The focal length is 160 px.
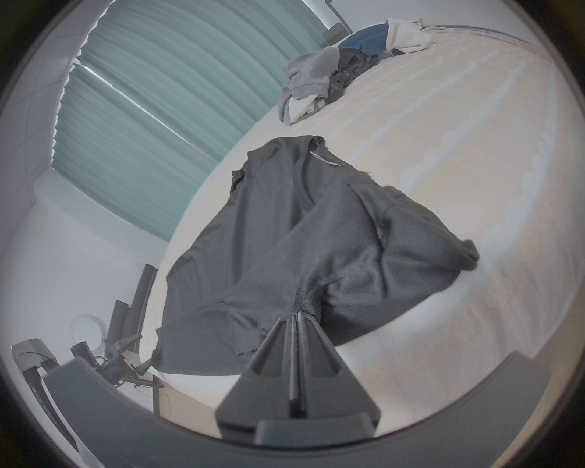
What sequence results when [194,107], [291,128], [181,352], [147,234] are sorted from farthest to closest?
[147,234]
[194,107]
[291,128]
[181,352]

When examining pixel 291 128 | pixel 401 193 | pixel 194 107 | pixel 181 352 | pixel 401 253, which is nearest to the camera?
pixel 401 253

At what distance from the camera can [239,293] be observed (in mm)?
136

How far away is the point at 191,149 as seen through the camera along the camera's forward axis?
136.5cm

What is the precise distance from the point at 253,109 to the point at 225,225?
4.855 ft

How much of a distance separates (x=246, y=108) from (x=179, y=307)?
1.627 m

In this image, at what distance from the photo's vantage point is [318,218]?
119 mm

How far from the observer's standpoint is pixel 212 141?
1.360 meters

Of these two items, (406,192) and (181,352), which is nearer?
(406,192)

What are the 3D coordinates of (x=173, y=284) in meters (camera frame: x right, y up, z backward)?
(-0.351, -0.151, -0.388)

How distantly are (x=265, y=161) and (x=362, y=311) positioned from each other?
33.1 cm

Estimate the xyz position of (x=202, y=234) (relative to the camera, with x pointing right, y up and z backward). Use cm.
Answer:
(-24.2, -0.3, -39.1)

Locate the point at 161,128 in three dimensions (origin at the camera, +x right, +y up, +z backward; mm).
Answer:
(-1324, 1061, -1116)

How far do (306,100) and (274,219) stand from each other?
297 millimetres

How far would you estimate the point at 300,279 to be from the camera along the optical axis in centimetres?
10.6

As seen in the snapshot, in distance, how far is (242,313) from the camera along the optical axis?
5.24 inches

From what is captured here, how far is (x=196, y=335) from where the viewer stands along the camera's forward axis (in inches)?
7.34

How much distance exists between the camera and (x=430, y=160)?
95mm

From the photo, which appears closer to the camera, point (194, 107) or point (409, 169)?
point (409, 169)

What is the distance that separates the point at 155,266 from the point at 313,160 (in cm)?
266.1

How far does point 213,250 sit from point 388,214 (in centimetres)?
30.1

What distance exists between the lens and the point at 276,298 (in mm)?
113

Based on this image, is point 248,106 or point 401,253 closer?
point 401,253
